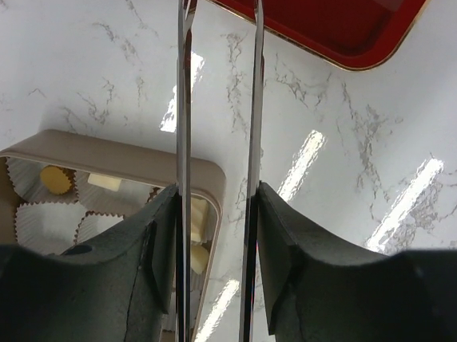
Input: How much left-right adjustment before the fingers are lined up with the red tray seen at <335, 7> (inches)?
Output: 3.4 to the right
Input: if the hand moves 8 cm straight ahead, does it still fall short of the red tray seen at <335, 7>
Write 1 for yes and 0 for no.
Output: 1
